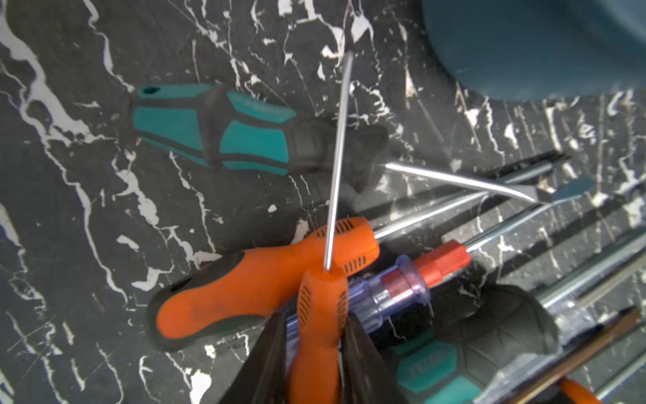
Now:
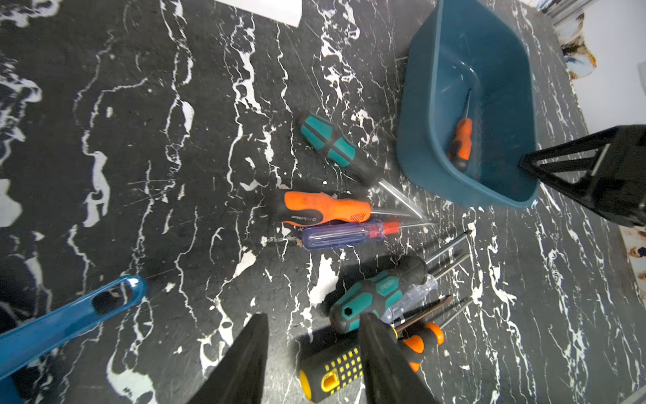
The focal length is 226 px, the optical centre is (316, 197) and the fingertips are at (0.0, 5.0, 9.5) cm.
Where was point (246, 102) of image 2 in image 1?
[60, 133]
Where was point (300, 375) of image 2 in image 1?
out of view
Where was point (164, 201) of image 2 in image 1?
[57, 354]
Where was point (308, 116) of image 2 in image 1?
[132, 115]
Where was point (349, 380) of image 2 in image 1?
out of view
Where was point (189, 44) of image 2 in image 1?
out of view
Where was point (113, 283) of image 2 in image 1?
out of view
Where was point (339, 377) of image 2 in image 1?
out of view
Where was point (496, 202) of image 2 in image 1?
out of view
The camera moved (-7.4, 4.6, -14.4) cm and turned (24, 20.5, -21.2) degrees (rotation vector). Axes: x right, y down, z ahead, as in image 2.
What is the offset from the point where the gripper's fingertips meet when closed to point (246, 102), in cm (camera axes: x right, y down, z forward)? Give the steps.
Match in image 1: (60, 133)
Lens distortion: small
Without the rotation = (60, 133) rotated by (-24, -20.5, 21.2) degrees = (-116, 71)
Parallax in x = -116 − 246 = -362 px
Pixels from centre = -116 − 316 = -432 px
Depth = (focal length × move right − pixels from centre × move ahead) ÷ parallax = (226 × (-7.4) − (-432) × (-14.4)) ÷ (-362) = (-1672.4 − 6220.8) ÷ (-362) = -7893.2 ÷ (-362) = 21.8 cm
Right of the camera ≈ -6.7 cm
Down from the camera ≈ -8.6 cm
Offset = (right, down, depth) − fingertips = (-6.7, -8.6, 21.8) − (0.0, 5.0, 9.5) = (-6.7, -13.6, 12.3) cm
Is that point where the fingertips would close? no
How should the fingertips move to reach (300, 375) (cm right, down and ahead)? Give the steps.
Match in image 1: out of view, so can't triangulate
Depth ≈ 17.7 cm
Right of the camera ≈ -1.2 cm
Down from the camera ≈ 13.0 cm
Offset = (right, down, depth) − fingertips = (-1.2, 13.0, 17.7) − (0.0, 5.0, 9.5) = (-1.2, 8.0, 8.2) cm
Is that point where the fingertips would close? no
